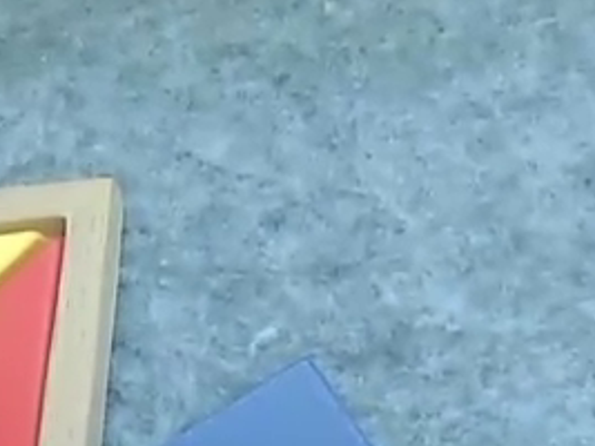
**What's the range from the camera to the carpet seen at <560, 121> in cm? Number only.**
21.7

**need distance the carpet seen at <560, 121> to pixel <103, 137>
Measure in cm. Number only.**
10.2

**Give me the direct distance from pixel <212, 226> to pixel <114, 139>. Measure in cm. Number only.**
3.7

**How far does the camera sit from pixel <103, 137> in cm? Number only.**
23.8

